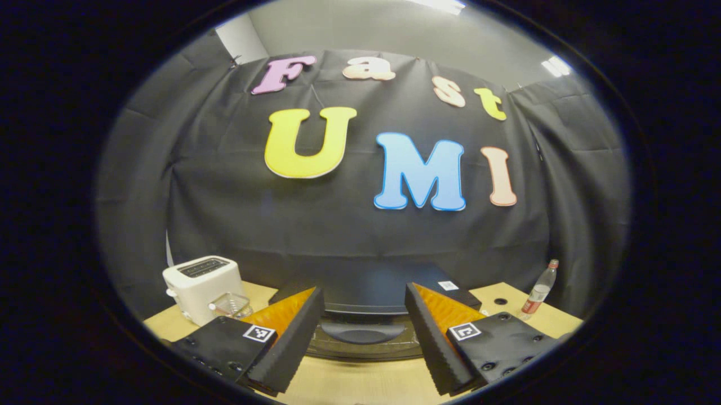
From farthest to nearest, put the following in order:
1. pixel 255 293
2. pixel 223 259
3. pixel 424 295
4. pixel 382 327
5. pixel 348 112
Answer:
pixel 348 112
pixel 255 293
pixel 223 259
pixel 382 327
pixel 424 295

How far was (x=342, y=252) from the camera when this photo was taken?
580 millimetres

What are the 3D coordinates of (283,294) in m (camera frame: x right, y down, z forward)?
(-0.128, 0.165, 0.243)

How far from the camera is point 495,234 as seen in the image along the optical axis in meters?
0.603

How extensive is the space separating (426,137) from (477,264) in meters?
0.620

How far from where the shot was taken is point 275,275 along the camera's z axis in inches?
22.11

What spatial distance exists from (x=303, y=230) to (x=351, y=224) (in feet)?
0.534

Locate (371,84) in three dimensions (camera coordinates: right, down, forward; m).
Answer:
(0.043, -0.594, 0.609)

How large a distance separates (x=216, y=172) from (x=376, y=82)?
0.788 meters

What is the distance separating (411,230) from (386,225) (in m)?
0.090

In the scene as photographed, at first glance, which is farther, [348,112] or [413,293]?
[348,112]

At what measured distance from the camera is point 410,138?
620 millimetres

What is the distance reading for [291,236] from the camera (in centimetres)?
57.2

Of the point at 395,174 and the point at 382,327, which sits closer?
the point at 382,327

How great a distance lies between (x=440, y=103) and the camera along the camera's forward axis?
645mm

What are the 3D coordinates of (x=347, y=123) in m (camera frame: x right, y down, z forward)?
(-0.052, -0.346, 0.599)

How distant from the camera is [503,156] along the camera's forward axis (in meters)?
0.646

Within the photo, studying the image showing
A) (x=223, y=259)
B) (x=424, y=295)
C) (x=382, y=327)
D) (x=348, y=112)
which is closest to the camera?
(x=424, y=295)

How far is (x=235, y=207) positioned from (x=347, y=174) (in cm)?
44.0

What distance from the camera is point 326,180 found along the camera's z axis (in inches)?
23.20

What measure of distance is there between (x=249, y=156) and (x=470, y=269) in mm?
989

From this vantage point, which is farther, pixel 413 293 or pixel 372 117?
pixel 372 117

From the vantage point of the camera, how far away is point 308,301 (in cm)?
11.2
